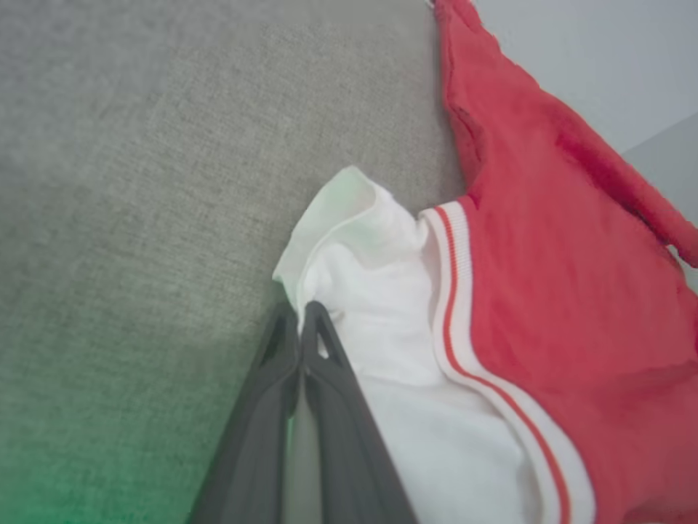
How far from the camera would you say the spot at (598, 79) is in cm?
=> roughly 56.8 cm
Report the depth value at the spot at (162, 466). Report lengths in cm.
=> roughly 7.9 cm
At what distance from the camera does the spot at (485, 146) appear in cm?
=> roughly 18.2 cm
